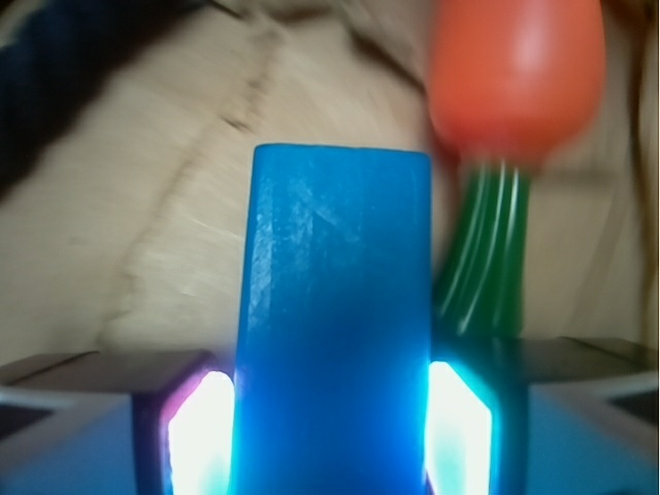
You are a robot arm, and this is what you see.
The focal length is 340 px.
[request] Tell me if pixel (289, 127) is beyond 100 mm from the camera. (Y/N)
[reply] N
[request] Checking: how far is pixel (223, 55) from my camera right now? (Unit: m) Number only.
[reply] 0.082
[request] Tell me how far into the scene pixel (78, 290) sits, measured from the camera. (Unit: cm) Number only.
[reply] 7.8
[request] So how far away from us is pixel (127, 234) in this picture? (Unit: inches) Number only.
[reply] 3.1
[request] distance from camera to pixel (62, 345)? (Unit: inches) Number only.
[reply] 3.0
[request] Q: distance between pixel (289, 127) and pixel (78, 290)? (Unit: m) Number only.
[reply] 0.064
